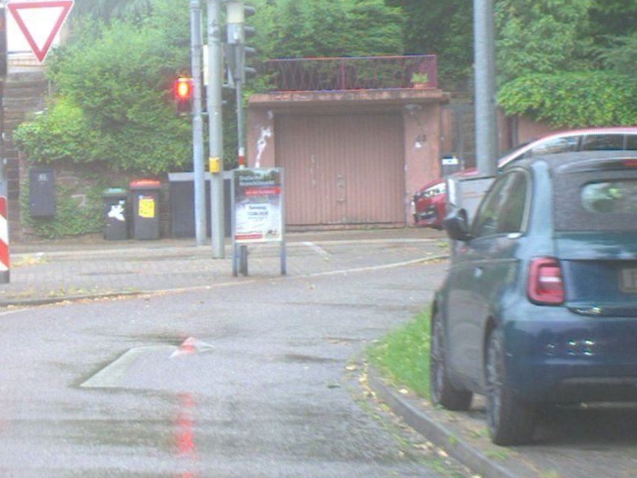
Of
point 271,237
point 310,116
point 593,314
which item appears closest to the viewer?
point 593,314

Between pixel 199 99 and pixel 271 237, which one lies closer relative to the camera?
pixel 271 237

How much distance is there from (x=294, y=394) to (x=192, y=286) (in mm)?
6693

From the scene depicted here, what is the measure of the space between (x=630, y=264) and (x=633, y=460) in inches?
40.5

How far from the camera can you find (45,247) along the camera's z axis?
29.6m

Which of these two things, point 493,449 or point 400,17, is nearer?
point 493,449

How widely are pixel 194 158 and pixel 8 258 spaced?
22284 mm

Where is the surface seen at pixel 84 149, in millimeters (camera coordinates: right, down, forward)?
(-4203, -1603, 51367)

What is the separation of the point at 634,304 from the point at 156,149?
37.4m

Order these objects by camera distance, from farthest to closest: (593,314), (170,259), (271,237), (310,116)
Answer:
(310,116) → (170,259) → (271,237) → (593,314)

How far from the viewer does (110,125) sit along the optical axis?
169 feet

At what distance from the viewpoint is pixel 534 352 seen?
14.5m

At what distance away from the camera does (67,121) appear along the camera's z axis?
169 ft

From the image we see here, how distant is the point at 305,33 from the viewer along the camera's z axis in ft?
175

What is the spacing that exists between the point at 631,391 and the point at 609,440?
0.56m

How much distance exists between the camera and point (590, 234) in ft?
48.0

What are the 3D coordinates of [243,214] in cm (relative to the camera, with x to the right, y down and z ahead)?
(-99, -32, 3755)

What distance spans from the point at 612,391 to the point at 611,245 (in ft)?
2.42

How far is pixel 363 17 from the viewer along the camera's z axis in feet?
175

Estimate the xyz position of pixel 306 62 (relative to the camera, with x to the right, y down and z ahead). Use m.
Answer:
(-0.21, -3.28, 53.79)

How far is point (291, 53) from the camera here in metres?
51.8

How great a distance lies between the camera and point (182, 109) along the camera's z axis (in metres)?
51.9
